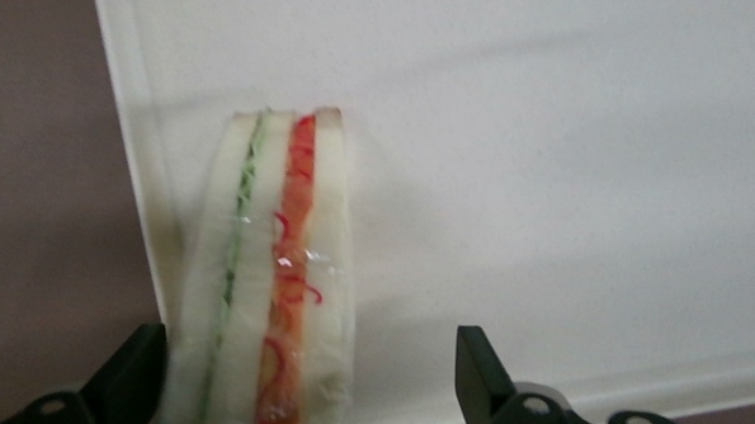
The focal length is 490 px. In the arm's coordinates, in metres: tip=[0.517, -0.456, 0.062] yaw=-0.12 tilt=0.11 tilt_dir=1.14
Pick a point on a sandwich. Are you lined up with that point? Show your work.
Sandwich: pixel (270, 298)
Spot straight below the gripper: (315, 334)
Error right in the picture ≈ -0.012 m
Error up in the picture ≈ 0.018 m
Picture right, in the arm's axes = (cos(yaw), sin(yaw)) = (cos(-0.12), sin(-0.12)) = (0.993, -0.120)
Picture up, in the arm's axes = (-sin(yaw), cos(yaw)) = (0.120, 0.993)
Move = error right × picture right + error up × picture up = -0.012 × (0.993, -0.120) + 0.018 × (0.120, 0.993) = (-0.010, 0.019) m
Goal = tip + move = (0.517, -0.456) + (-0.010, 0.019) = (0.507, -0.437) m
Length of the move = √((-0.010)² + 0.019²) = 0.021 m
Lined up (within 0.02 m)? 0.021 ≥ 0.02, so no
